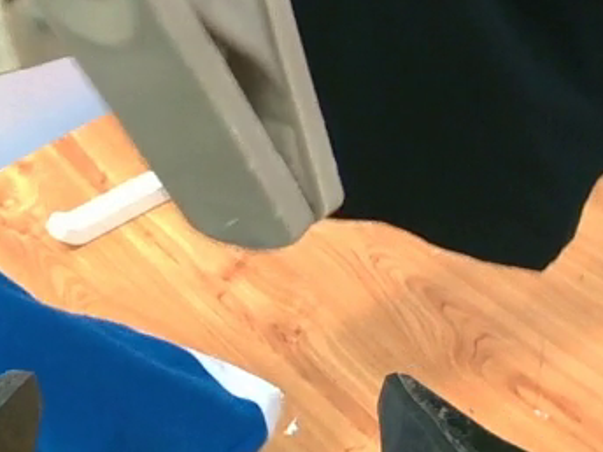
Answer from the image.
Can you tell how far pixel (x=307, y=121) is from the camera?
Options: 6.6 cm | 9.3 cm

9.3 cm

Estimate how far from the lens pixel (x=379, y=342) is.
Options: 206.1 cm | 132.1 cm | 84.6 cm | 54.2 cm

54.2 cm

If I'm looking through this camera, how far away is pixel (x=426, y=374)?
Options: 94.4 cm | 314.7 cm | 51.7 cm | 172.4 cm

51.7 cm

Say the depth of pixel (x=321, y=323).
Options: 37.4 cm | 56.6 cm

56.6 cm

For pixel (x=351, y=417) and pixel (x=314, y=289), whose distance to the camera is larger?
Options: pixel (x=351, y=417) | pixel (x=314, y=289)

pixel (x=314, y=289)

